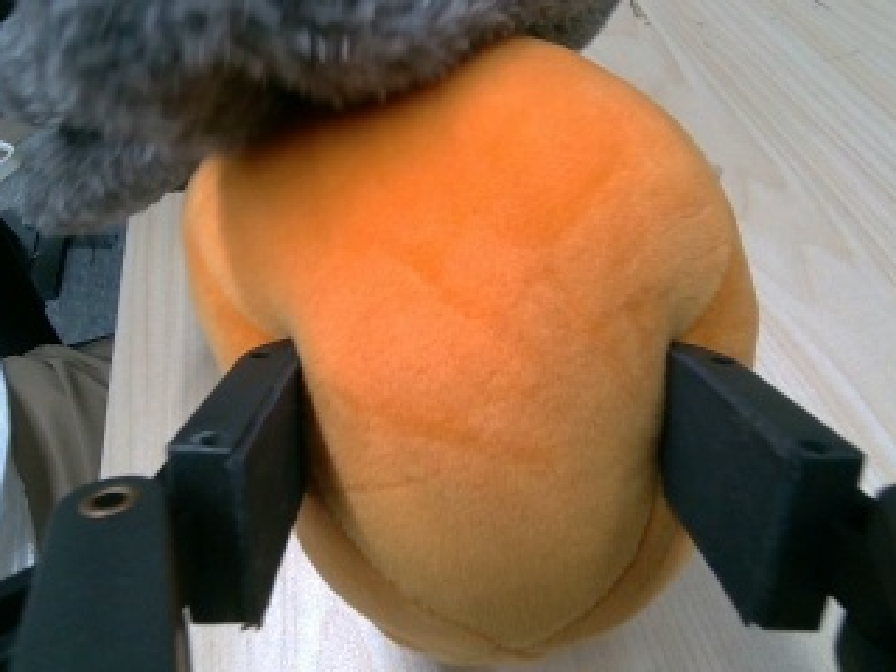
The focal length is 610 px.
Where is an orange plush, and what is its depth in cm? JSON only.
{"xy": [474, 233], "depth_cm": 8.2}
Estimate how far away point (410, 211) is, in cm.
8.9
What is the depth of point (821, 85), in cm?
26.1
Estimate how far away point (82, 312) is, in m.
1.171
